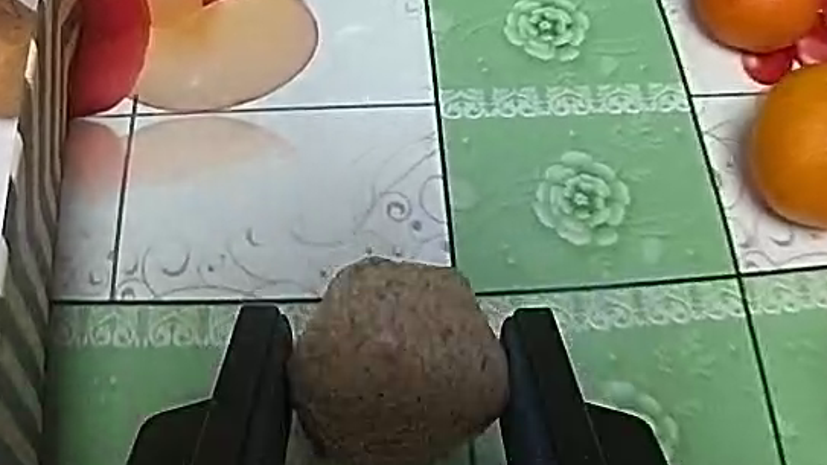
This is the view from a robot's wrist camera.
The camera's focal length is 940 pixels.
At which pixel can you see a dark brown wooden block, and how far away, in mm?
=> I can't answer that: there isn't a dark brown wooden block in the photo.
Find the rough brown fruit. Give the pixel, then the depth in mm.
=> <399, 386>, 110 mm
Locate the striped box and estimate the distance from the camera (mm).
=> <38, 173>, 167 mm
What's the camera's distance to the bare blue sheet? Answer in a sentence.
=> No bare blue sheet in view, so I can't say.
